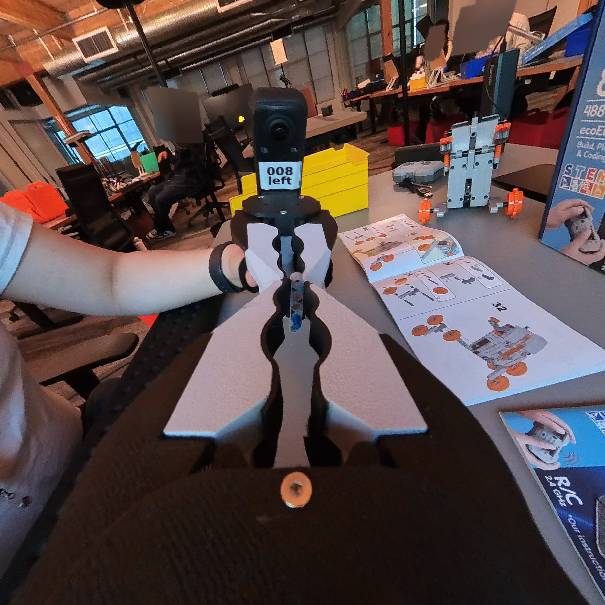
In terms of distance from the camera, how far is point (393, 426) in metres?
0.065

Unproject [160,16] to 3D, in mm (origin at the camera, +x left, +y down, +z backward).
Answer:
(2389, -4799, -4493)

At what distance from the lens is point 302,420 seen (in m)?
0.222

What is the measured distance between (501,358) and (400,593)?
23.3 cm

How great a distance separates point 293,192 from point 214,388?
9.34 inches

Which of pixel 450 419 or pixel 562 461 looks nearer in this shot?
pixel 450 419

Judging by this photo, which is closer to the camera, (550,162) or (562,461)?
(562,461)

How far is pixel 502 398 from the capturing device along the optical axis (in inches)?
7.68

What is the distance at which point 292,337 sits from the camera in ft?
1.004

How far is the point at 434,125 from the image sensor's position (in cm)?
323.8

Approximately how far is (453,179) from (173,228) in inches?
150.65

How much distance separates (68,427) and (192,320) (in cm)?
24.8

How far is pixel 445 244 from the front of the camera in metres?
0.348

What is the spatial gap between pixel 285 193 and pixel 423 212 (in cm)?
25.7

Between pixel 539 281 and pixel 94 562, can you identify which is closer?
pixel 94 562

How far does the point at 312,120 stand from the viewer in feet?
6.879

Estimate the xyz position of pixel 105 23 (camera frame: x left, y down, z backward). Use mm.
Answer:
(3360, -4729, -4541)

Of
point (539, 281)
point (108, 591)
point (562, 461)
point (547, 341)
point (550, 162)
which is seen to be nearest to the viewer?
point (108, 591)

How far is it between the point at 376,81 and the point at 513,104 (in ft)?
10.727

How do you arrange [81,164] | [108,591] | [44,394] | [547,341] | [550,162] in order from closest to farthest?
1. [108,591]
2. [547,341]
3. [44,394]
4. [550,162]
5. [81,164]

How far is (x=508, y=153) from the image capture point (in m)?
0.597

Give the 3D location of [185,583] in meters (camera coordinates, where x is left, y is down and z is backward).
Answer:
(0.018, 0.042, -0.039)

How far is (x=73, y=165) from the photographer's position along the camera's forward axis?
204.0cm
